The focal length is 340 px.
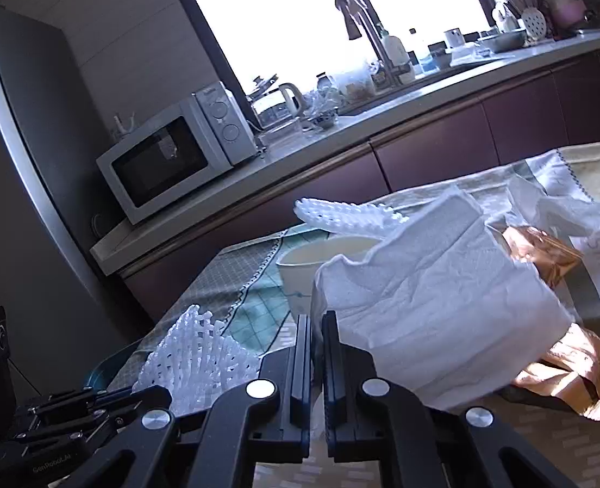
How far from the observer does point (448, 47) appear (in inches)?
45.28

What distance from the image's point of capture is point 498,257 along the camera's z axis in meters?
0.125

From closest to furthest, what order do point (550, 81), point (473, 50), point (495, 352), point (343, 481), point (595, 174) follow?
point (495, 352), point (343, 481), point (595, 174), point (550, 81), point (473, 50)

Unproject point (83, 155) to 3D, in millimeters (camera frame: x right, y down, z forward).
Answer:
(-713, -288, 904)

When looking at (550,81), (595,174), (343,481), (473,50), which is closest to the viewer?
(343,481)

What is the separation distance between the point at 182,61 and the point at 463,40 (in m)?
1.183

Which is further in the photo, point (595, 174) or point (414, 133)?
point (414, 133)

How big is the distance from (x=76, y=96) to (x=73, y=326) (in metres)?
0.834

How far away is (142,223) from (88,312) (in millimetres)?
340

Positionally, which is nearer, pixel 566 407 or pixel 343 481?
pixel 566 407

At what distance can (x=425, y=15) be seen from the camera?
1.231 metres

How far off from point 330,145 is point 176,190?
1.535ft

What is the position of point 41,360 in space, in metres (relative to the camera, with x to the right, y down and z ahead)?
(-0.800, 0.357, 0.753)

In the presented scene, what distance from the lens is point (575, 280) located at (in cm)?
19.1

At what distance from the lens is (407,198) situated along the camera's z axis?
17.12 inches

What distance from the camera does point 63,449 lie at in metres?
0.145

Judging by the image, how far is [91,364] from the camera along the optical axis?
0.773 m

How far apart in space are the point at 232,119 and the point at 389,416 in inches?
36.48

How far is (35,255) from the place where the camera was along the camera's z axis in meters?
0.643

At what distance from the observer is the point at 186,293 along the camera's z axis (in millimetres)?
527

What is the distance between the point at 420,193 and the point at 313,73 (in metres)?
1.067

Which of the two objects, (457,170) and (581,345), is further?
(457,170)

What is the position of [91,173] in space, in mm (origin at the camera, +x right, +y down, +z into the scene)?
(-678, -226, 914)
